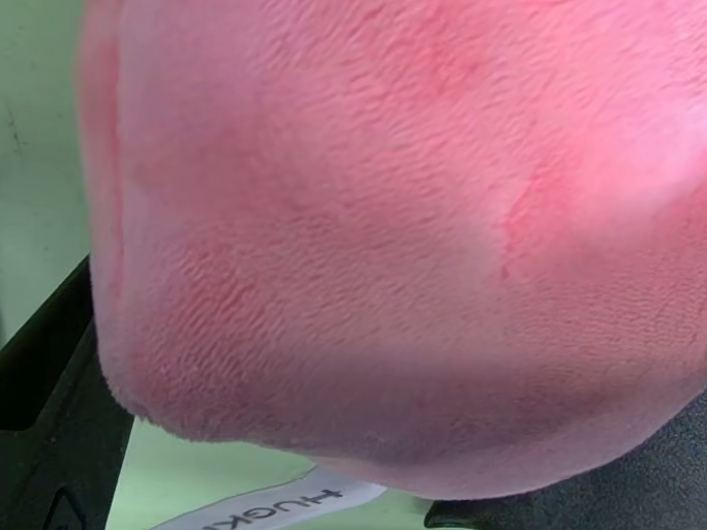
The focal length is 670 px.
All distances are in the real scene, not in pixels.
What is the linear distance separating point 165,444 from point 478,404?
0.125 meters

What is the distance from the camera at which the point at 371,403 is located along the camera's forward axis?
0.071 m

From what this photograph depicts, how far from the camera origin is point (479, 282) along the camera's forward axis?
2.63 inches

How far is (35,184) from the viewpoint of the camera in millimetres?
143

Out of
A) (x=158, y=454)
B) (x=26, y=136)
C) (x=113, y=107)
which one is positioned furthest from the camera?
(x=158, y=454)

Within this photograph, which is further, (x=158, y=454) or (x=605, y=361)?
(x=158, y=454)

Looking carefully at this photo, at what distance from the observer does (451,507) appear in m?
0.190

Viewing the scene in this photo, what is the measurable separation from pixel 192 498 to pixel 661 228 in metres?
0.156

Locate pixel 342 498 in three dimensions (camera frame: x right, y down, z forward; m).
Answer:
(-0.003, 0.067, 0.193)

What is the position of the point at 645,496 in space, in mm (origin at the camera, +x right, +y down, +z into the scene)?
(72, 57, 162)

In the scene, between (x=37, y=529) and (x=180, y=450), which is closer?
(x=37, y=529)

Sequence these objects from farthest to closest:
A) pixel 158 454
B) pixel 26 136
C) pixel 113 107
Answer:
pixel 158 454 > pixel 26 136 > pixel 113 107

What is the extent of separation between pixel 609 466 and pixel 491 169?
12.6cm

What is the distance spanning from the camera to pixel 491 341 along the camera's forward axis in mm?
70

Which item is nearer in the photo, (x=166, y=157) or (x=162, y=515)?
(x=166, y=157)

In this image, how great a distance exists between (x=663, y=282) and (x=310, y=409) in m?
0.040

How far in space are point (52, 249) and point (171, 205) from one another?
0.101 metres

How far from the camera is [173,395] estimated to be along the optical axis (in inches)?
2.71

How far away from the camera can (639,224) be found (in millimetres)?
67

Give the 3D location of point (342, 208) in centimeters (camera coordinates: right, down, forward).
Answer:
(-0.1, -0.5, 6.2)

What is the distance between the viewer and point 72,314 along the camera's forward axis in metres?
0.090

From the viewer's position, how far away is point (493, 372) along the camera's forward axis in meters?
0.072

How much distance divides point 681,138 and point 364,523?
0.164 meters
